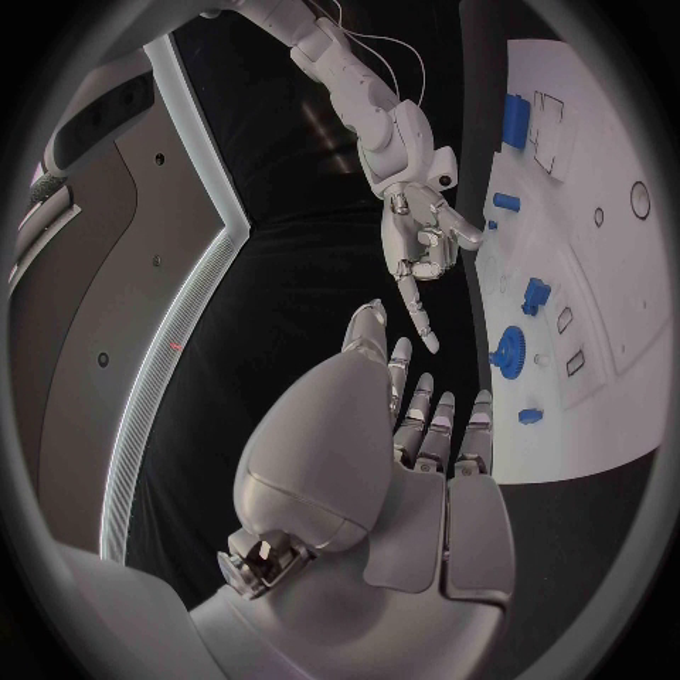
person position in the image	not in the image
can see the gear	yes
